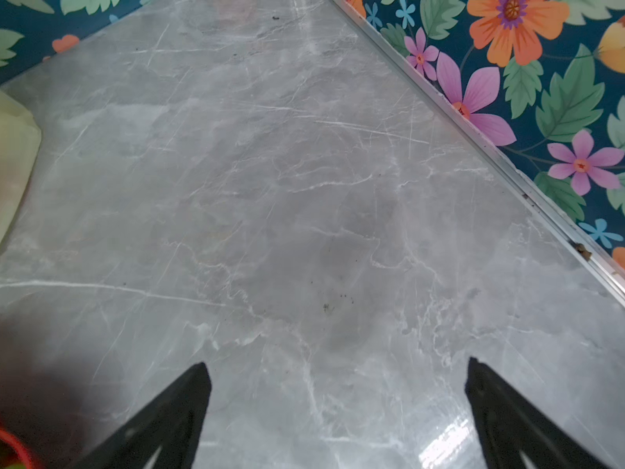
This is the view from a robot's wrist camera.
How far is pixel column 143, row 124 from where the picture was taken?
About 30.7 cm

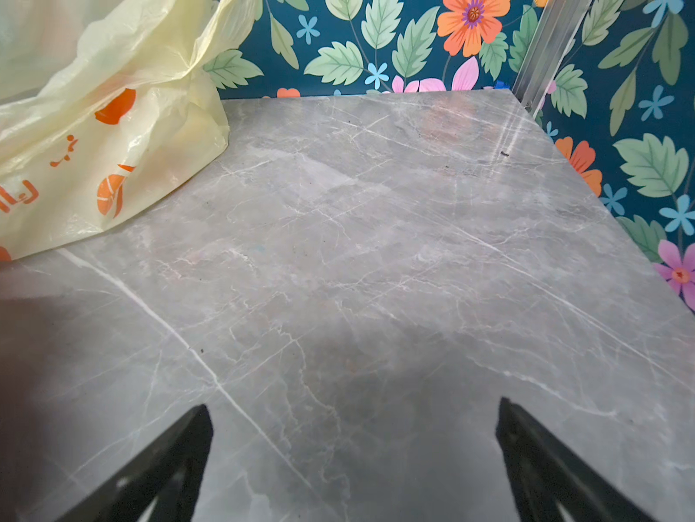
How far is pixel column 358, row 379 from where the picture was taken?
About 18.2 cm

